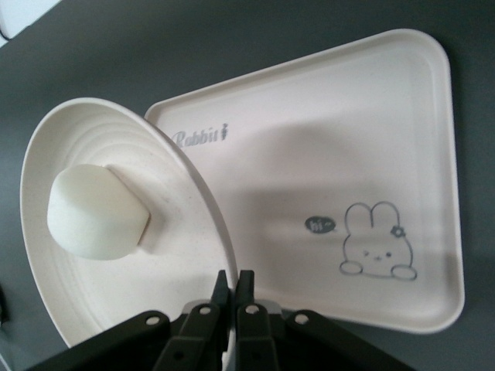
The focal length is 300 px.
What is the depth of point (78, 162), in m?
0.193
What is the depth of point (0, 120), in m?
0.578
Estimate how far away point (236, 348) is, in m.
0.091
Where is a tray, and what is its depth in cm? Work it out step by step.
Pixel: (322, 152)
Edges: (288, 62), (368, 323)
Size in the image = √((368 − 288)² + (323 − 62)²) = 273 px
Actual size ≈ 22.7 cm
Depth = focal length × actual size / size in the image = 300 × 22.7 / 273 = 24.9 cm
